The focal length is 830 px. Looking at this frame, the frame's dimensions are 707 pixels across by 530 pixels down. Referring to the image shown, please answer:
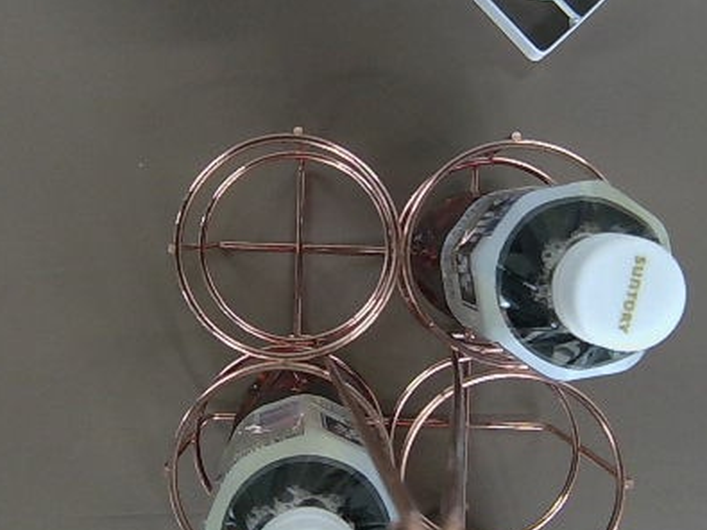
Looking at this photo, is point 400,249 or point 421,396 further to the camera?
point 421,396

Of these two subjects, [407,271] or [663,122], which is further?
[663,122]

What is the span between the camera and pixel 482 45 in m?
0.431

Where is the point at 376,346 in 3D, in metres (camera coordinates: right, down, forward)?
(0.012, 0.042, 0.431)

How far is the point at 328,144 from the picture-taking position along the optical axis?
421 mm

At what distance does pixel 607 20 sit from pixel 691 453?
0.752 feet

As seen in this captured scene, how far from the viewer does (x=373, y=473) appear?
259 millimetres

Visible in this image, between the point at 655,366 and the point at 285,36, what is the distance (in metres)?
0.257

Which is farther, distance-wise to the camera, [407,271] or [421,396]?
[421,396]

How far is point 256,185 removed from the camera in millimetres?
427

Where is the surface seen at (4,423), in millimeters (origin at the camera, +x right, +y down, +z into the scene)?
(-180, 82, 423)

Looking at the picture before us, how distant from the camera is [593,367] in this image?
26.2 centimetres

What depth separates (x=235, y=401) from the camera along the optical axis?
428 mm

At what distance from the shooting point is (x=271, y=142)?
16.79 inches

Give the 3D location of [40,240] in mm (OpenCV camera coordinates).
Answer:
(-161, -12, 422)

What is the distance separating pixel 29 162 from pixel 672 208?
1.089ft

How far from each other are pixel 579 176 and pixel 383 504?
24.3cm

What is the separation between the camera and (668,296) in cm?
23.3

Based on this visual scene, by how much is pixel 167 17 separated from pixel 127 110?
0.170ft

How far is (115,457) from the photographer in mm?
426

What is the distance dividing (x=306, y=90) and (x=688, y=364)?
24.4cm
